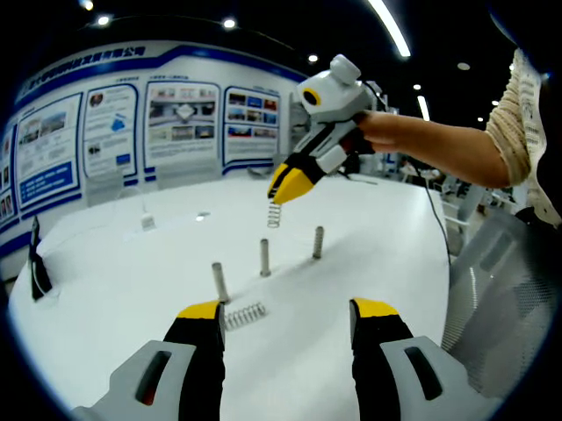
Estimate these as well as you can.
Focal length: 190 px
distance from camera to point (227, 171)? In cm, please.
228.8
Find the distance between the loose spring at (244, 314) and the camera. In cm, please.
19.0
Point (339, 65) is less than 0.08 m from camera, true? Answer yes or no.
no
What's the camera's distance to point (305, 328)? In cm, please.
17.7
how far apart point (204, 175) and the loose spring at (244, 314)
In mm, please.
1036
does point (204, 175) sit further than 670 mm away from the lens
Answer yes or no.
yes
